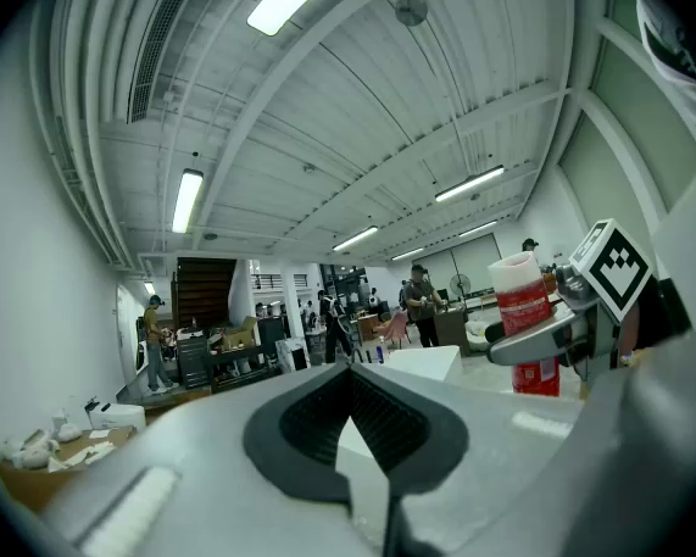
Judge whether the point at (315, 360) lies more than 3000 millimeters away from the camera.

Yes.

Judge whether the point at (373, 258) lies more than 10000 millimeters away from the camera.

No.

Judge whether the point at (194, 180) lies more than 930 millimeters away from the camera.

Yes.

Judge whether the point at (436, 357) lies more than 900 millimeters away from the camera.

Yes.

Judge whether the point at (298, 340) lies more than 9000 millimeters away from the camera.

No.

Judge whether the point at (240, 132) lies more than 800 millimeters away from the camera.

Yes.

